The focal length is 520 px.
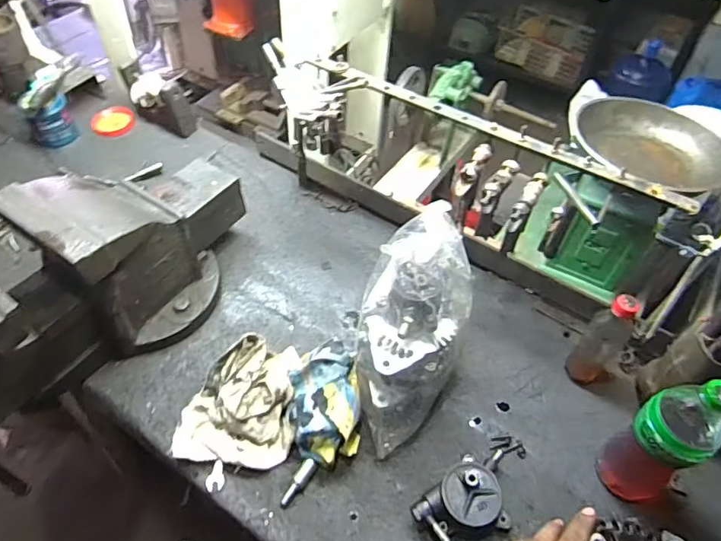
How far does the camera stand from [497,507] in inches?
27.15

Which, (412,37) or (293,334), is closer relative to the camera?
(293,334)

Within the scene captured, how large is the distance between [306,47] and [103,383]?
763mm

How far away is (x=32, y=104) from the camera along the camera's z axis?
3.375 feet

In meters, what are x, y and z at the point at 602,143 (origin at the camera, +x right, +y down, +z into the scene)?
(0.415, -0.220, 0.889)

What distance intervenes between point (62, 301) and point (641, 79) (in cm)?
249.2

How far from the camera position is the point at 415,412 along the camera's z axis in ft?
2.552

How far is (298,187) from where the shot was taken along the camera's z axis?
111.5cm

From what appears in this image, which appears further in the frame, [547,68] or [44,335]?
[547,68]

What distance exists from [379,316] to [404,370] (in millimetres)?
77

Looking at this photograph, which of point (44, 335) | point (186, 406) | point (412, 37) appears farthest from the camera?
point (412, 37)

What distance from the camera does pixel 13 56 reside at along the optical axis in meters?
1.119

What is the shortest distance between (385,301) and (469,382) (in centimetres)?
23.0

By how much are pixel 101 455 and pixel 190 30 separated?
1.312 metres

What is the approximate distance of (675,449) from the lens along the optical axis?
1.987 ft

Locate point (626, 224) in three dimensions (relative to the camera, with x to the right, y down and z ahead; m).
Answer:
(0.463, -0.082, 0.915)

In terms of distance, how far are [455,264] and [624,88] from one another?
7.198 ft

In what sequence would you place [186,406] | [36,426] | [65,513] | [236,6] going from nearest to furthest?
[186,406] → [236,6] → [65,513] → [36,426]

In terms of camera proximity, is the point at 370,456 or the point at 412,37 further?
the point at 412,37

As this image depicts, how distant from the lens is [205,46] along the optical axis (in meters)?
1.655

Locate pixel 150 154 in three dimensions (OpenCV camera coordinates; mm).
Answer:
(-474, -263, 1138)

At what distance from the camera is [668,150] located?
3.026 ft

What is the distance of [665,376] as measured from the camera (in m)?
0.764
